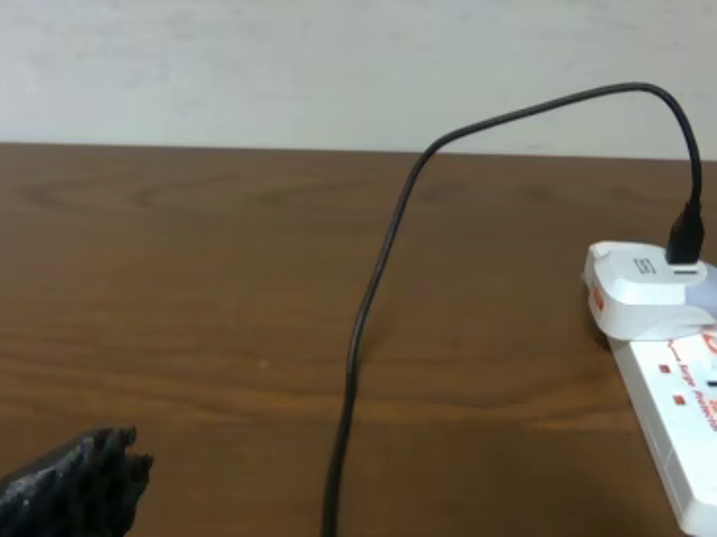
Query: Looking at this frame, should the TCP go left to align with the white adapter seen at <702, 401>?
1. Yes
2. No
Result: 2
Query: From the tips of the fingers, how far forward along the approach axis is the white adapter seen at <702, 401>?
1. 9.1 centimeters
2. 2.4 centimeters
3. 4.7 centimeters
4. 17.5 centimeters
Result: 4
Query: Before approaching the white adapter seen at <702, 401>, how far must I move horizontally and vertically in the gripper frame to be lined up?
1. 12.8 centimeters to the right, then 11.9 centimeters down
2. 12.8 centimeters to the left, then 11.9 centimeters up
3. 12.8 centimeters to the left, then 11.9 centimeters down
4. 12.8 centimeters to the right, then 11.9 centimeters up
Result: 1
